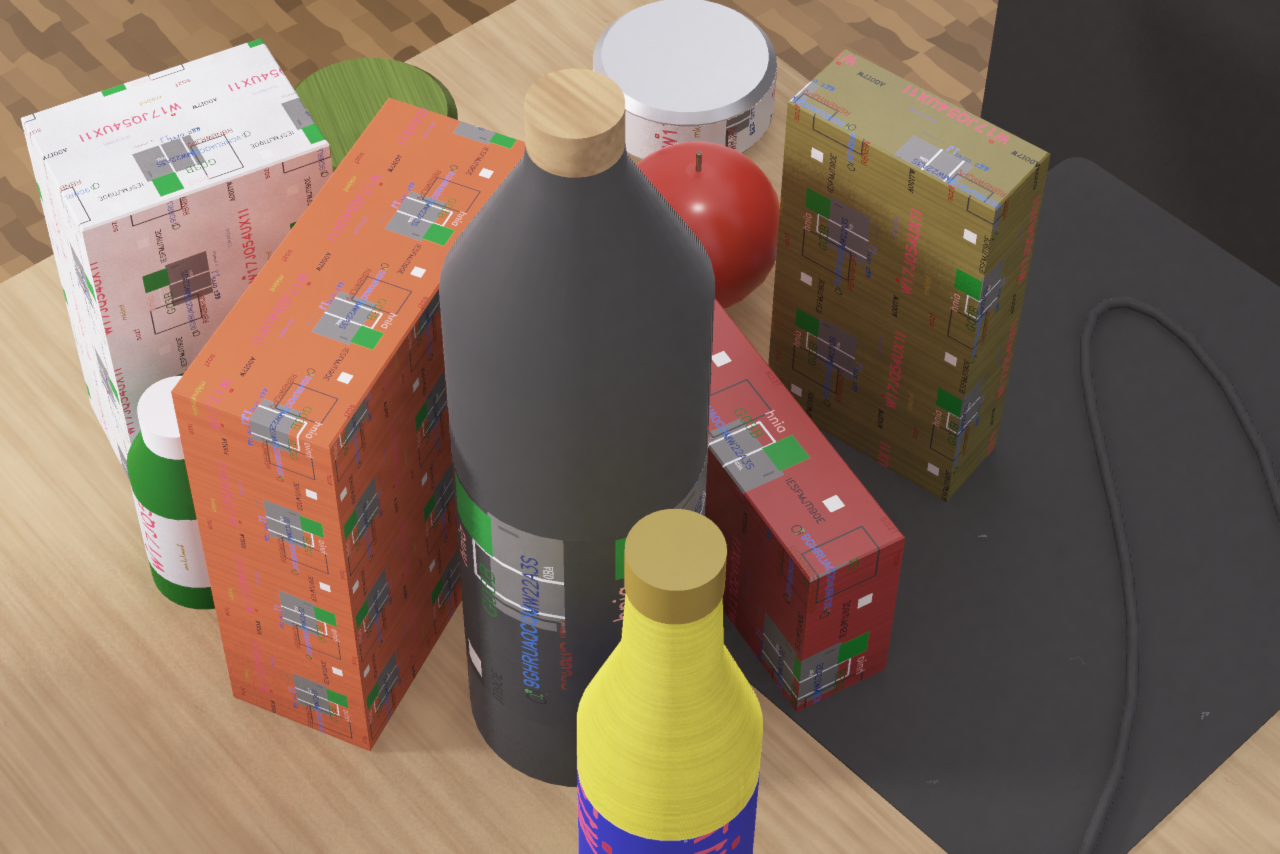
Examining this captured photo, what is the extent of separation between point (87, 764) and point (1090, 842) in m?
0.378

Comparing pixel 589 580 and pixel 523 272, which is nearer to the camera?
pixel 523 272

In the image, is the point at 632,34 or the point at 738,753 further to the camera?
the point at 632,34

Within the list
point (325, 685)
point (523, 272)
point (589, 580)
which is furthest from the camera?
point (325, 685)

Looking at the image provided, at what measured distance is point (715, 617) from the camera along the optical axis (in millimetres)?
759

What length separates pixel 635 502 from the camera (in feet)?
2.734

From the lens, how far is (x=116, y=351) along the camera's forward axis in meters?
0.964

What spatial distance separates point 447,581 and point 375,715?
62mm

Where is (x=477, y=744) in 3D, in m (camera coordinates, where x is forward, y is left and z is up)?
(0.973, 0.062, -0.121)

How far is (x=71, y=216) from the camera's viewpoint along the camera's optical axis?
3.025 ft

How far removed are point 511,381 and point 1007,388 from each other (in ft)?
1.182

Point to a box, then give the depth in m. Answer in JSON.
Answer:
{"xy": [340, 433], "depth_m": 0.833}

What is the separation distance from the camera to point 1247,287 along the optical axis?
3.697 feet

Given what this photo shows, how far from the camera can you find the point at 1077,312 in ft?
3.663

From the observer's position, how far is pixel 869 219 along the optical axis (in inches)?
37.94

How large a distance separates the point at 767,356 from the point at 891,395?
9.0 cm

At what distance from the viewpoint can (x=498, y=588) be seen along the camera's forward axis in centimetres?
88.0

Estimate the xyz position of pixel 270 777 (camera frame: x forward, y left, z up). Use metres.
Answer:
(0.963, 0.140, -0.133)
